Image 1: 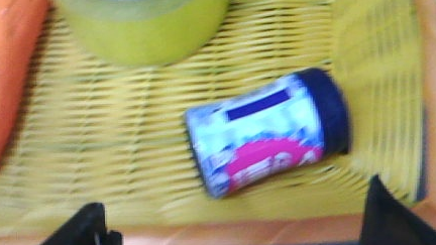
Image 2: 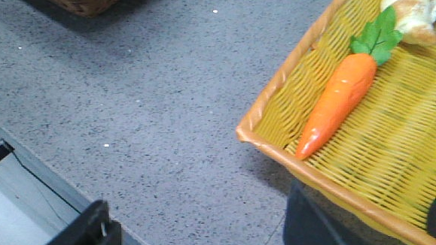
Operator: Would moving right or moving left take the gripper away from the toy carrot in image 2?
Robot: left
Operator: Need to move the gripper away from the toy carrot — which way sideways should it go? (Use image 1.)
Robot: right
